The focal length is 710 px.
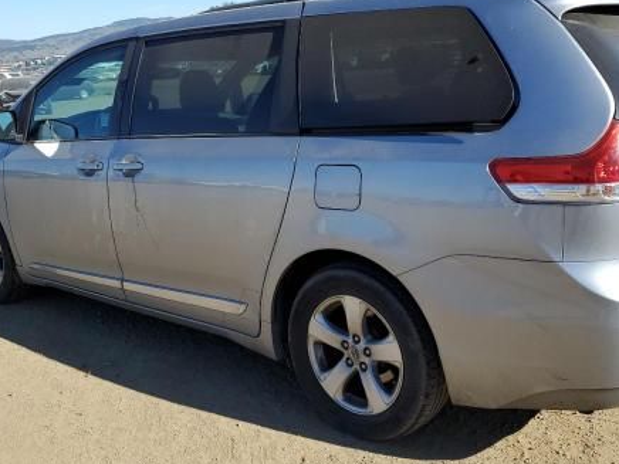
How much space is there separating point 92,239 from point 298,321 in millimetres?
1534

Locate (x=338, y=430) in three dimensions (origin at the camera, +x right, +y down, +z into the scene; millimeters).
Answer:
(126, 853, 3063)

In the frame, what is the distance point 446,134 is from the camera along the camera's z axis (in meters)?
2.54

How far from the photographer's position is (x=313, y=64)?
3.02m

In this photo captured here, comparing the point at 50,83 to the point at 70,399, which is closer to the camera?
the point at 70,399

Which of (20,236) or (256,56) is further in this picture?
(20,236)

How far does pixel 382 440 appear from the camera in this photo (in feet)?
9.59

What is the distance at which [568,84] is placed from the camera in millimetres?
2317

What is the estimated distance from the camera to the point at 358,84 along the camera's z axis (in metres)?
2.86

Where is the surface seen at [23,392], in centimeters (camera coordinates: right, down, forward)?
(-144, 81, 363)

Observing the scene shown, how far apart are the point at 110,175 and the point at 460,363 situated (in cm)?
217

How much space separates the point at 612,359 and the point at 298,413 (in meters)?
1.46

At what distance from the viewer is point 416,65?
2.67 metres

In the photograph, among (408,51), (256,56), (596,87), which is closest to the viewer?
(596,87)

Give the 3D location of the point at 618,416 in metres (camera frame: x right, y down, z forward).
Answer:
(1.31, 0.78, 2.99)

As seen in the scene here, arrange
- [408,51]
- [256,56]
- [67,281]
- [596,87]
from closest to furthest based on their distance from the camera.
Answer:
1. [596,87]
2. [408,51]
3. [256,56]
4. [67,281]

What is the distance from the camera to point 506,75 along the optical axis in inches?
96.1

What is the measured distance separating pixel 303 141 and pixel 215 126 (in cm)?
61

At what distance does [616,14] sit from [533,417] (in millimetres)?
1703

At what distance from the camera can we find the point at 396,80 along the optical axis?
107 inches

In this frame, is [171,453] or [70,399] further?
[70,399]

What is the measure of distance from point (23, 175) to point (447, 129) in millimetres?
2941

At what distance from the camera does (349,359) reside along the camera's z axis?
295cm
